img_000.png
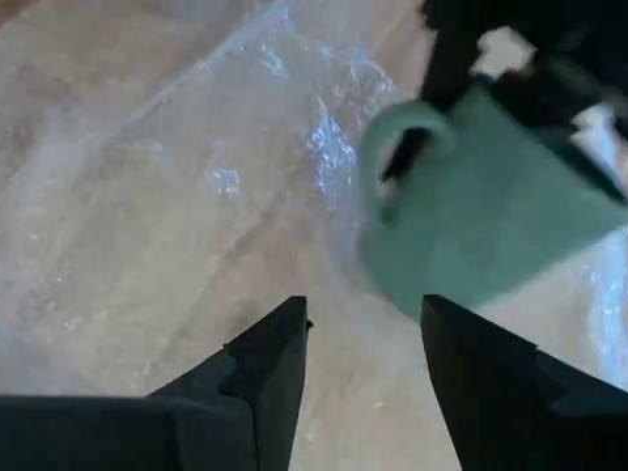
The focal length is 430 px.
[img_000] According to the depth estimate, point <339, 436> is 25.4 centimetres from the camera.
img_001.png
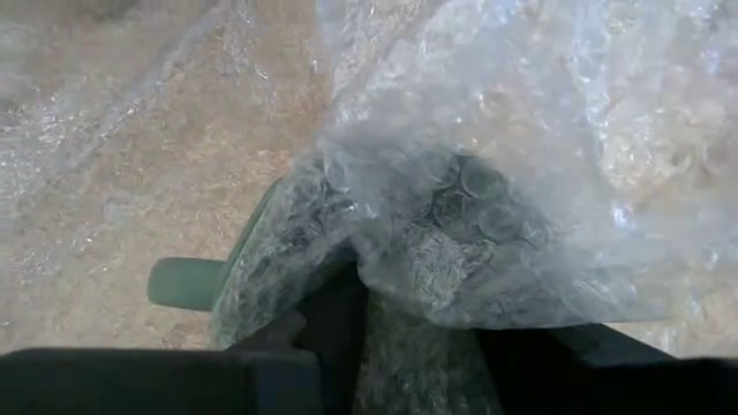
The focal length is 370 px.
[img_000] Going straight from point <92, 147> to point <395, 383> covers 23.7 centimetres.
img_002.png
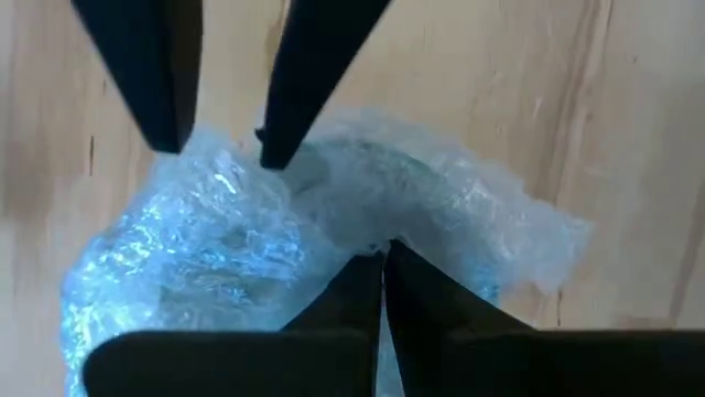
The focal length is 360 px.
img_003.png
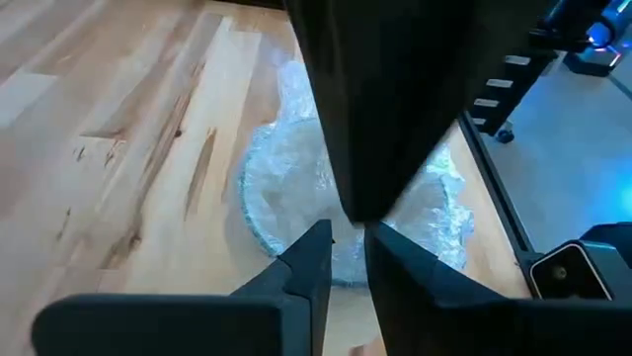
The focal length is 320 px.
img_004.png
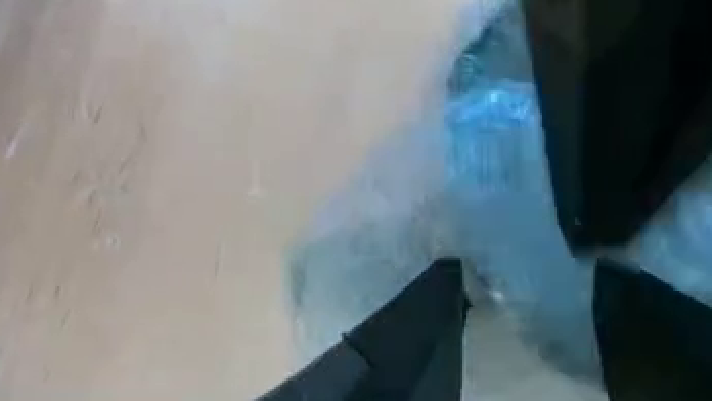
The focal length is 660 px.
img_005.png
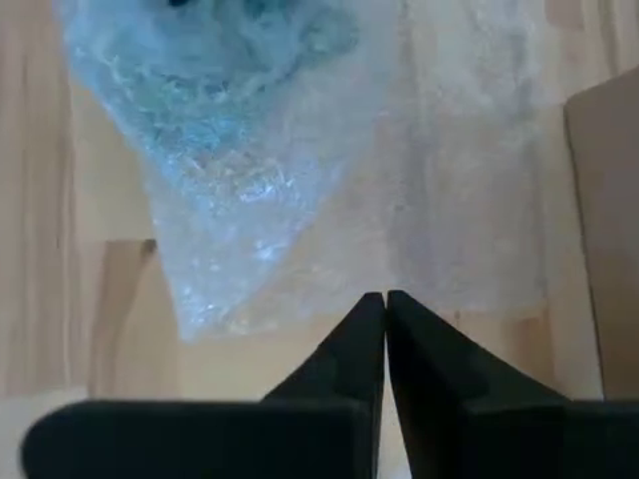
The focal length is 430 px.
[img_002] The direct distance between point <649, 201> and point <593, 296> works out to 6.7 centimetres.
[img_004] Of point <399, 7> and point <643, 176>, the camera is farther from point <399, 7>.
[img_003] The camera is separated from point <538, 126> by 153.3 centimetres.
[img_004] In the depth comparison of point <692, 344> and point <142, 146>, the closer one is point <692, 344>.
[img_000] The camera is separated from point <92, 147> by 25.6 centimetres.
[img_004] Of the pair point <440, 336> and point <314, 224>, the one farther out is point <314, 224>.
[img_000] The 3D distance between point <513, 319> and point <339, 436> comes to 14.0 centimetres.
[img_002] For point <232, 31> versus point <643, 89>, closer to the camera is point <232, 31>.
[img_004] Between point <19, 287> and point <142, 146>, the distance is 5.4 centimetres.
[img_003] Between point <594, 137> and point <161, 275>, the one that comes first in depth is point <161, 275>.
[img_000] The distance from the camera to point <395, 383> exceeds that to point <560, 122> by 11.3 centimetres.
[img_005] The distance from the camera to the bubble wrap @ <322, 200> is 27.1 centimetres.
